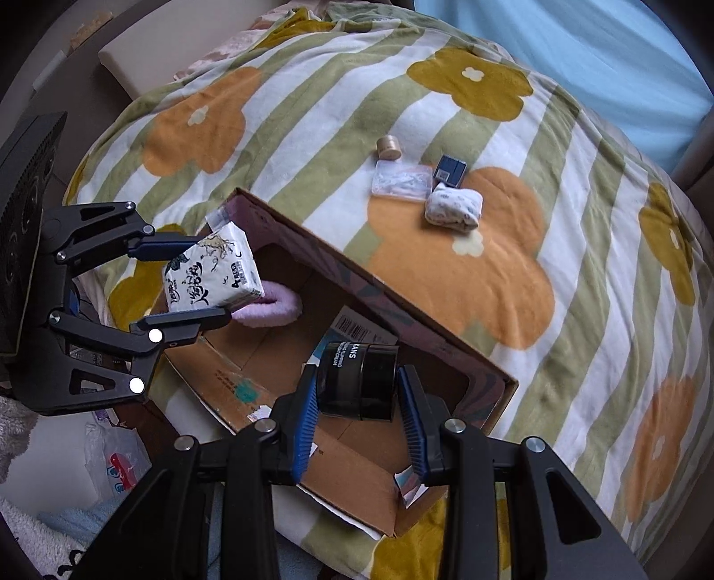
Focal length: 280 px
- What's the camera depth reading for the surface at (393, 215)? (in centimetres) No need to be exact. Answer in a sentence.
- Looking through the camera, the surface at (393, 215) is about 32 centimeters away.
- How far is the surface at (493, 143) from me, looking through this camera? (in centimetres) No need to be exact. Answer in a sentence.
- In this image, the depth of the surface at (493, 143) is roughly 34 centimeters.
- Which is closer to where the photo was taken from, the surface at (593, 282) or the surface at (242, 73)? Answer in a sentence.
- In this photo, of the surface at (593, 282) and the surface at (242, 73), the one closer to the camera is the surface at (593, 282).
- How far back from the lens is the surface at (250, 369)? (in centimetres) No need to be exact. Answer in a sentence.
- Relative to the camera, the surface at (250, 369) sits at a depth of 29 centimeters.
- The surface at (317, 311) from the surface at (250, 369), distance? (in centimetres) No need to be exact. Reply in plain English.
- Straight-line distance, the surface at (317, 311) to the surface at (250, 369): 11 centimeters.
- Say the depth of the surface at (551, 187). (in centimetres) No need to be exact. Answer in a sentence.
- From the lens, the surface at (551, 187) is about 30 centimeters away.
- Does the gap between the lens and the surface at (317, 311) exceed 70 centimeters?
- no
